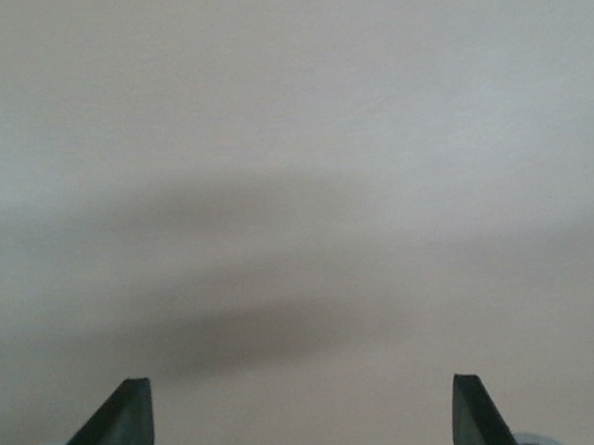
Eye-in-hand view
Under 500mm from the camera, point (150, 187)?
Yes.
Can you tell how far point (438, 262) is from the camera (mm)? Just the number.
331
What's the straight distance from point (560, 287) over to point (576, 89) (mm)? Just the number.
133
dist point (342, 191) to point (554, 382) (mm)? Just the number.
197
